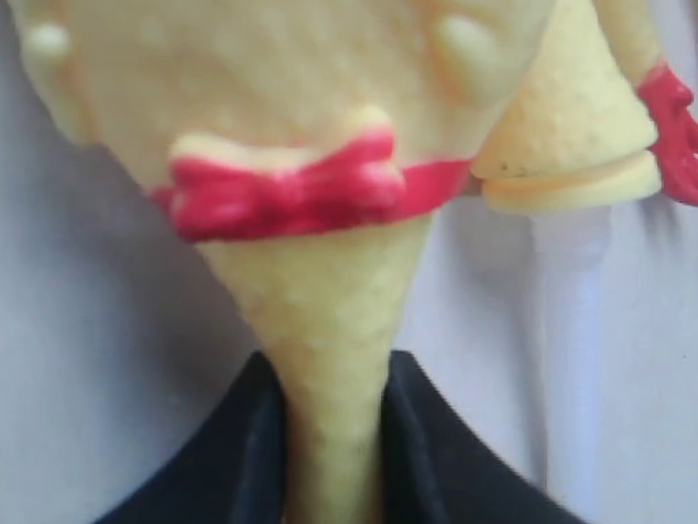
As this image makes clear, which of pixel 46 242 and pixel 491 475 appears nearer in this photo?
pixel 491 475

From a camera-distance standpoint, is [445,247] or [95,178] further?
[445,247]

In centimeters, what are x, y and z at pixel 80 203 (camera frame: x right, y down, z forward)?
(-4.8, -1.1, 12.0)

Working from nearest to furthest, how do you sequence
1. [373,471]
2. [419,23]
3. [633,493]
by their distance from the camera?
[419,23]
[373,471]
[633,493]

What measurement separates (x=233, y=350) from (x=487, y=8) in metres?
0.088

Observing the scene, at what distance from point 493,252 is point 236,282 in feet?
0.315

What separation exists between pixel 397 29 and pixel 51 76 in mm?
44

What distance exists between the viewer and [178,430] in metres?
0.133

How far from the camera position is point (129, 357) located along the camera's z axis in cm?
12.7

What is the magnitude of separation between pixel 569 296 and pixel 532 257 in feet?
0.055

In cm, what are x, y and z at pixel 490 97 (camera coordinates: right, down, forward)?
(1.7, -2.0, 8.2)

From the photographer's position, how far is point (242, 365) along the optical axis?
13.9cm

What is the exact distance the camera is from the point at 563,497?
0.193m

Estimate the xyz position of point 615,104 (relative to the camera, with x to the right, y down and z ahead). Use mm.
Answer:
(55, -33, 138)

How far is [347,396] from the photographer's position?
0.329 feet

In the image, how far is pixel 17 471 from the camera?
118 millimetres

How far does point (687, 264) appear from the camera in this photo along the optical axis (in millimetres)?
220

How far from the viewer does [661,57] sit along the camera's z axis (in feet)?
0.604

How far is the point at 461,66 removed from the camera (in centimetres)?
7.8

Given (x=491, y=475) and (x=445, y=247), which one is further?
(x=445, y=247)

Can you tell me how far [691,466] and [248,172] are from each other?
0.204m

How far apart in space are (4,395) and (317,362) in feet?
0.192

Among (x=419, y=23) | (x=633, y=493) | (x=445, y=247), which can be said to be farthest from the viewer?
(x=633, y=493)
